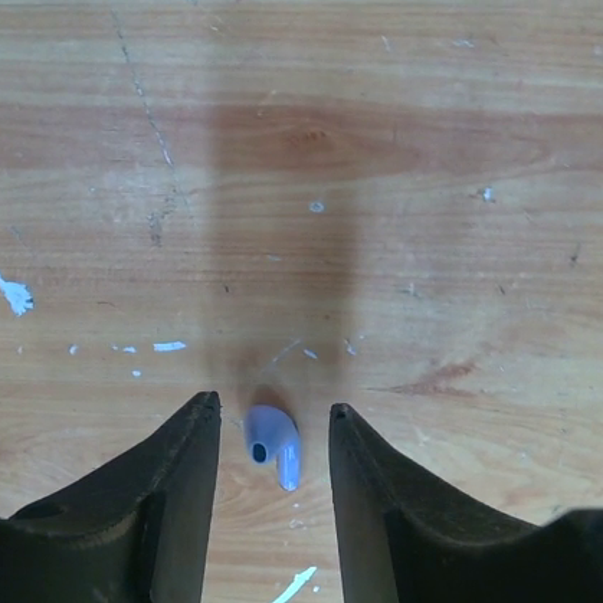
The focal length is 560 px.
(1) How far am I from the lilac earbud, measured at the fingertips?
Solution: 6 mm
